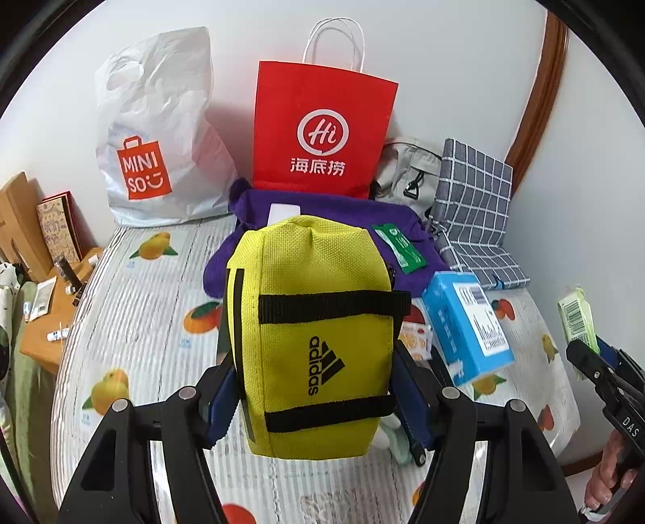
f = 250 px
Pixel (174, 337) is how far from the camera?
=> 26 cm
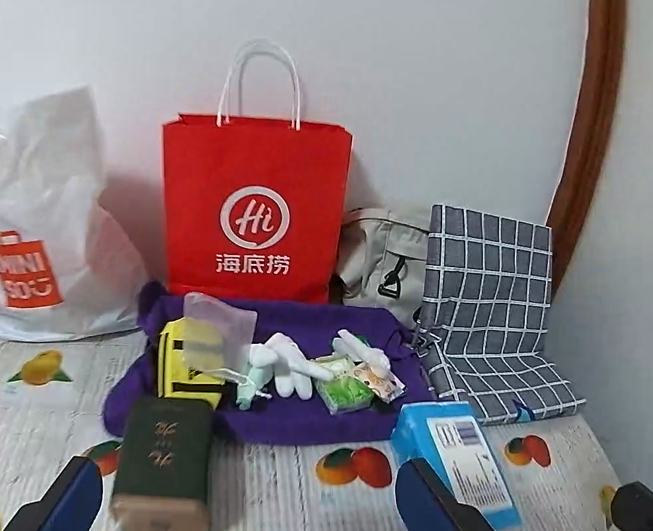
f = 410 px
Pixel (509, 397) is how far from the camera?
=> 49 cm
